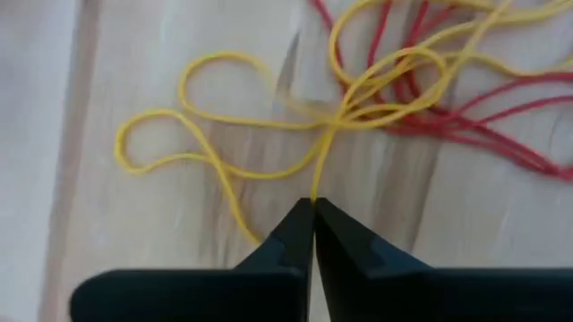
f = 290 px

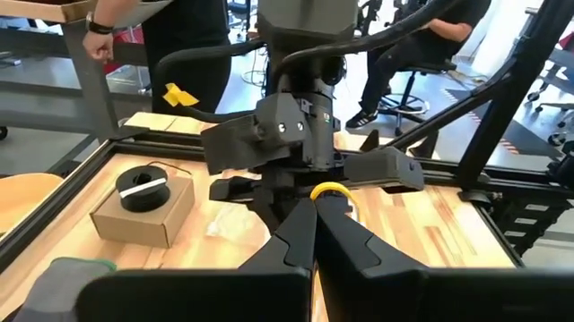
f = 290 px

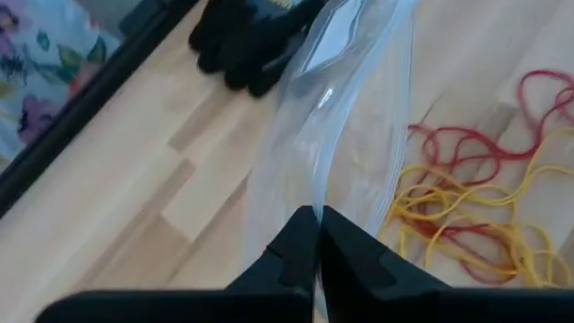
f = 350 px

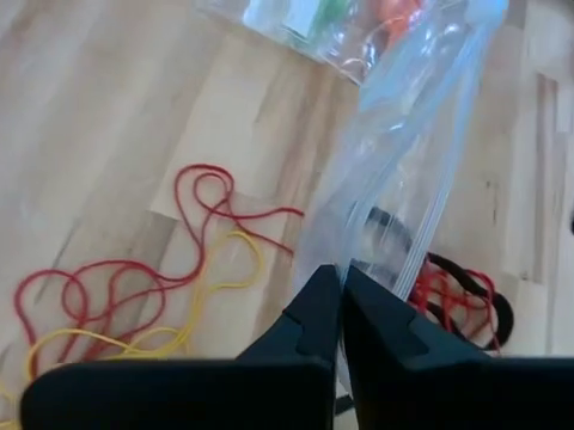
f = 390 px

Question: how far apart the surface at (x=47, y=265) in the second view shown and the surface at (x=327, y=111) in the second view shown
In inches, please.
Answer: About 16.4 inches.

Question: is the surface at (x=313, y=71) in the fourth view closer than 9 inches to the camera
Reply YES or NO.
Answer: NO.

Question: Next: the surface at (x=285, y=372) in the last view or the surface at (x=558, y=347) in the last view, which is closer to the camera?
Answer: The surface at (x=285, y=372) in the last view.

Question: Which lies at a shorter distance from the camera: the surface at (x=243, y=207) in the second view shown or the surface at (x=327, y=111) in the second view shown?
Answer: The surface at (x=327, y=111) in the second view shown.

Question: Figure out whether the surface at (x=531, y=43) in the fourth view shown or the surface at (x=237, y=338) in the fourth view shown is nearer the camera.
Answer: The surface at (x=237, y=338) in the fourth view shown.

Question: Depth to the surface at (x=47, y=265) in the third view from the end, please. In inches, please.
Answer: About 14.9 inches.

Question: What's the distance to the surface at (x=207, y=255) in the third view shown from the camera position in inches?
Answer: About 11.1 inches.

